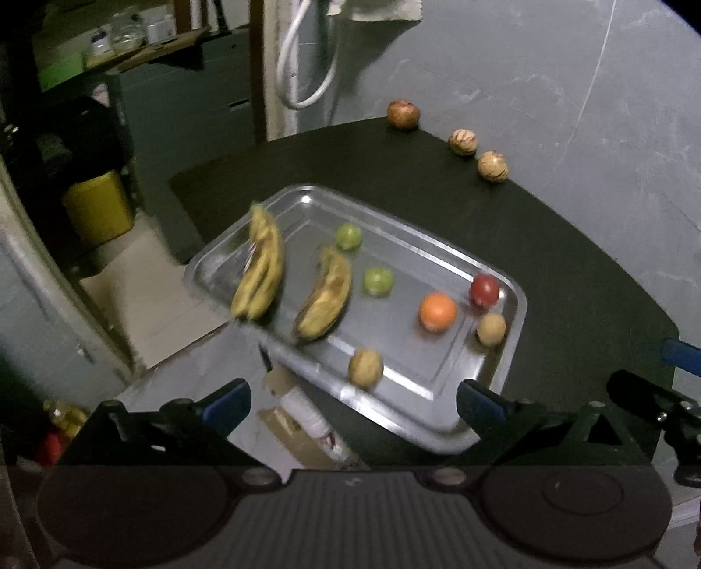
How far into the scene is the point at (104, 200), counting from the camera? 113.8 cm.
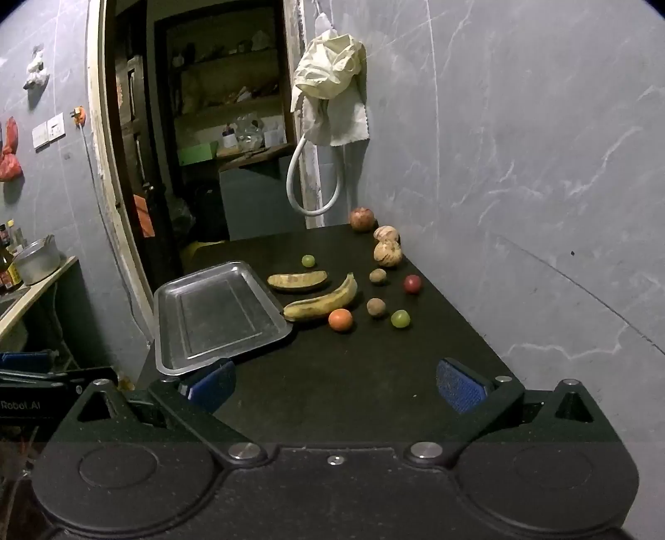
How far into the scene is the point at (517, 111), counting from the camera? 24.3 cm.
